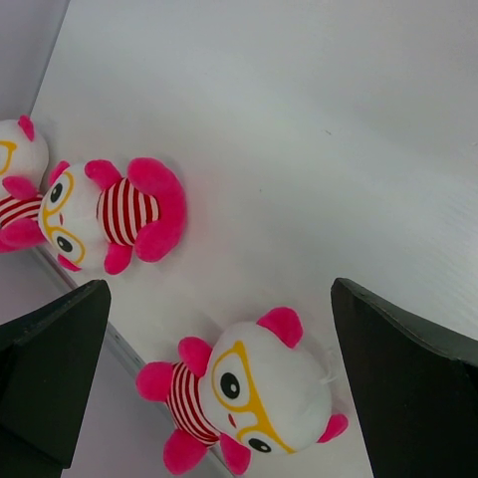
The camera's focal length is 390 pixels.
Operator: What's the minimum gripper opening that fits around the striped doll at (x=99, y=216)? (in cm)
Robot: Somewhere near 12.4cm.
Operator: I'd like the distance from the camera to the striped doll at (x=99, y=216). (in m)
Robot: I'd estimate 0.425m.
